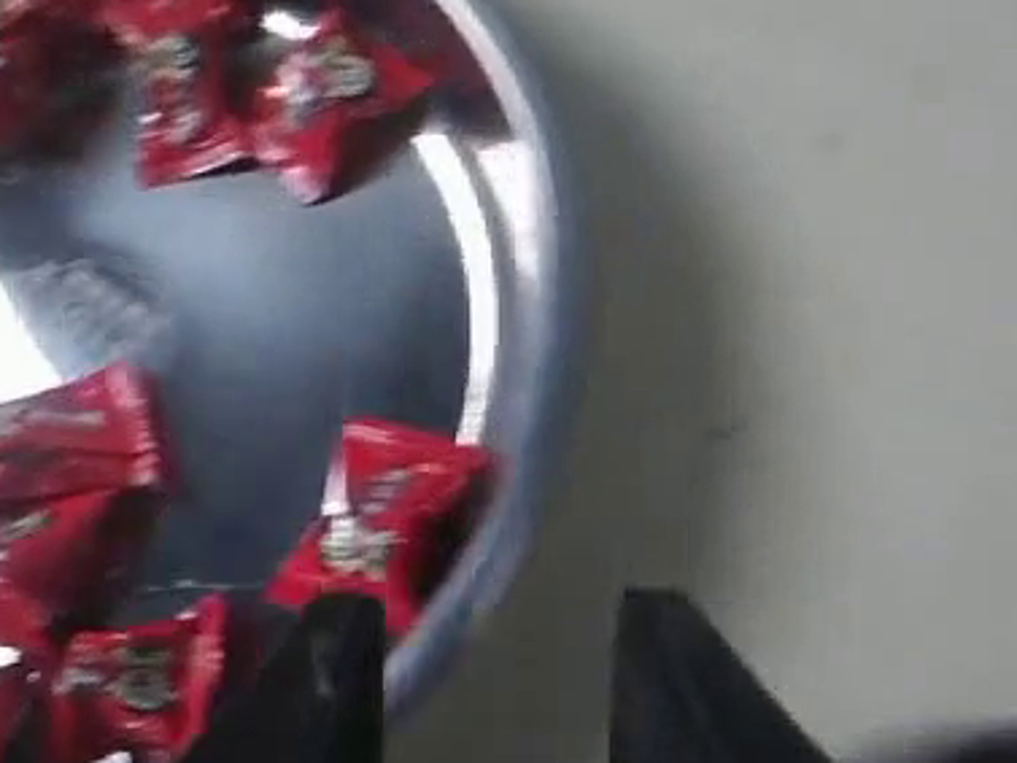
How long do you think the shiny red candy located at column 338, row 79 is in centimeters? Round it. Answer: 4 cm
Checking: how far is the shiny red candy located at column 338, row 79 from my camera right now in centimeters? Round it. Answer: 30 cm
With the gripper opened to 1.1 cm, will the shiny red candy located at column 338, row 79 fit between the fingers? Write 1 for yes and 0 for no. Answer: 0
